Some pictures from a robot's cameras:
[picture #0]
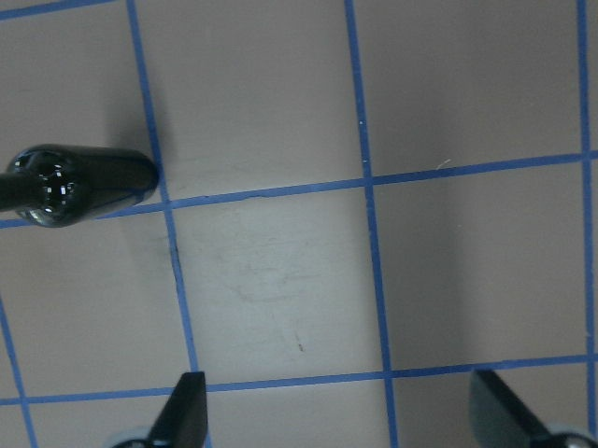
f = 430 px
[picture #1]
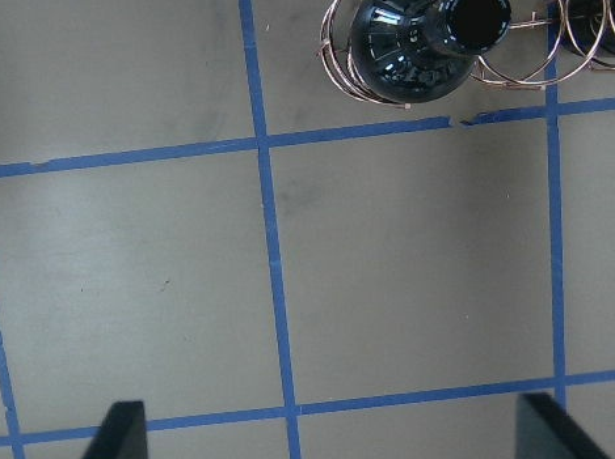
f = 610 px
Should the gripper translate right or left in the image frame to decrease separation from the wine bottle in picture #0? Left
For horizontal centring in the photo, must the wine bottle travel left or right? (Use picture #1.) Left
